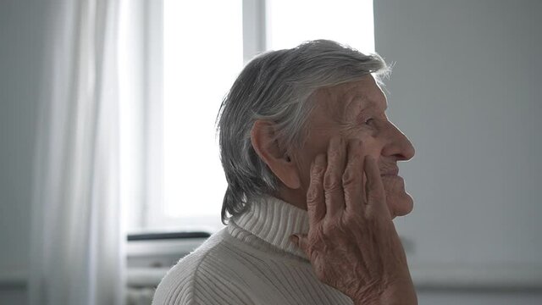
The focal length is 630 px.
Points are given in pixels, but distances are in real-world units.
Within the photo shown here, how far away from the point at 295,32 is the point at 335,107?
1452 mm

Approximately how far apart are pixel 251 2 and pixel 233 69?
11.4 inches

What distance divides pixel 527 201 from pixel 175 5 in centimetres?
173

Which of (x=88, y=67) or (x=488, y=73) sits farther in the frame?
(x=88, y=67)

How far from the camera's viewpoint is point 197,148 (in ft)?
8.94

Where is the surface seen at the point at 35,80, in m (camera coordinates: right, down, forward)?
(-0.99, -0.30, 2.65)

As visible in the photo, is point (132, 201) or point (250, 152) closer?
point (250, 152)

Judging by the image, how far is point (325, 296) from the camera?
1080 millimetres

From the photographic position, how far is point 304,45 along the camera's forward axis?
1.11 meters

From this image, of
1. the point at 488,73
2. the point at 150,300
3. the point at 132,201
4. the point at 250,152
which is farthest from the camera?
the point at 132,201

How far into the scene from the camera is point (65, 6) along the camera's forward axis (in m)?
2.46

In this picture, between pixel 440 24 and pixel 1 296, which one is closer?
pixel 440 24

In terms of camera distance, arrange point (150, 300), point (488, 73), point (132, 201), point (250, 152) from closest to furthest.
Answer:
1. point (250, 152)
2. point (488, 73)
3. point (150, 300)
4. point (132, 201)

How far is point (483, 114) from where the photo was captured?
6.13ft

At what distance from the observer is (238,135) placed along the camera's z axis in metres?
1.12

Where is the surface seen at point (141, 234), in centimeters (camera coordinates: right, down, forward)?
(-50, 32, 244)

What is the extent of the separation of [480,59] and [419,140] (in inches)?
11.8

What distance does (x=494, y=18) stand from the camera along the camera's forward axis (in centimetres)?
188

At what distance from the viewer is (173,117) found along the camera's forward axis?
9.04ft

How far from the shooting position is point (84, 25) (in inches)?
96.0

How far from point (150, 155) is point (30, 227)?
1.86 ft

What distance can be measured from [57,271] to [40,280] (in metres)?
0.09

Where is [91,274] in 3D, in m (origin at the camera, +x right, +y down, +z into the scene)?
(-0.65, 0.44, 2.28)
